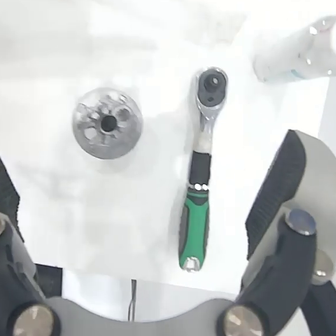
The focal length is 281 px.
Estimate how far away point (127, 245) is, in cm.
30.3
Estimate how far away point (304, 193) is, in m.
0.081
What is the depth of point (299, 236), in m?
0.073
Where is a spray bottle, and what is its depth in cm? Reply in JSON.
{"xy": [300, 55], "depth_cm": 18.3}
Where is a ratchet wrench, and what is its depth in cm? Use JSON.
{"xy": [193, 223], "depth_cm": 27.8}
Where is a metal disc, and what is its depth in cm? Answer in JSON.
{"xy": [91, 133], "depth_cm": 23.3}
